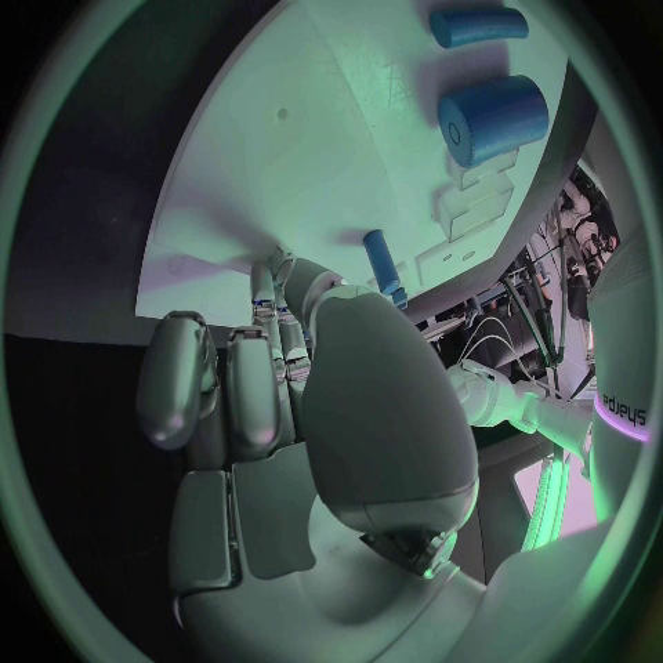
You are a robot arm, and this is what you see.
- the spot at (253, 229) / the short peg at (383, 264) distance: 3.5 in.
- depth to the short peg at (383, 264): 4.9 in.
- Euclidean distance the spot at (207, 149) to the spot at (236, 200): 1.1 in.
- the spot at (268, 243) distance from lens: 4.7 in.
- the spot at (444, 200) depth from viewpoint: 4.8 in.
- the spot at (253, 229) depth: 4.1 in.
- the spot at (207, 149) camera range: 2.2 in.
